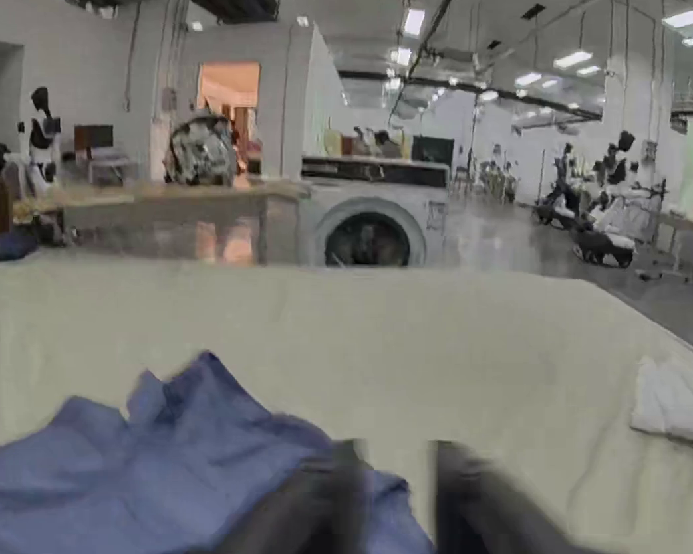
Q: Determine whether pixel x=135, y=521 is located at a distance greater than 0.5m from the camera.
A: No.
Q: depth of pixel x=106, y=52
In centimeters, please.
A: Approximately 461.2cm.
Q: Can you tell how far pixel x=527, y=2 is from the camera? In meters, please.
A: Approximately 6.019m.
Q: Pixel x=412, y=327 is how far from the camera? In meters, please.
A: Approximately 0.653m.
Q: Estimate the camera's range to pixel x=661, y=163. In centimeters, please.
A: Approximately 479.0cm.
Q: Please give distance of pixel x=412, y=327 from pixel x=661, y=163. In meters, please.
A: Approximately 7.008m.
